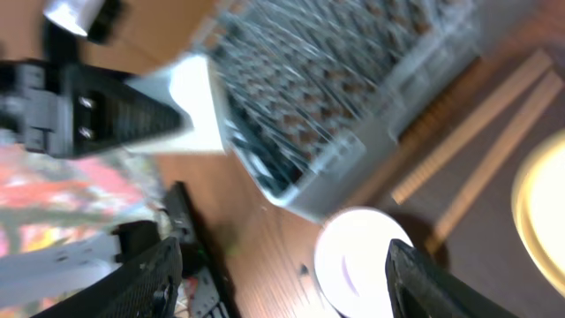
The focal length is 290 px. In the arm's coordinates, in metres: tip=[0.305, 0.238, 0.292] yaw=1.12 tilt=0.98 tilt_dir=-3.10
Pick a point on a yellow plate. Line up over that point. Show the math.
Yellow plate: pixel (538, 189)
Going straight down, the gripper lands at: (435, 273)
Error right in the image ≈ 0.111 m
Error up in the image ≈ 0.080 m
Image right, in the arm's axes = (cos(yaw), sin(yaw)) = (cos(1.12), sin(1.12)) = (0.436, 0.900)
Image up, in the arm's axes = (-sin(yaw), cos(yaw)) = (-0.900, 0.436)
Move = error right × image right + error up × image up = 0.111 × (0.436, 0.900) + 0.080 × (-0.900, 0.436) = (-0.024, 0.135) m
New position = tip + move = (0.305, 0.238) + (-0.024, 0.135) = (0.281, 0.373) m
Length of the move = √((-0.024)² + 0.135²) = 0.137 m
Lined up to begin with (within 0.02 m)? 0.137 ≥ 0.02, so no
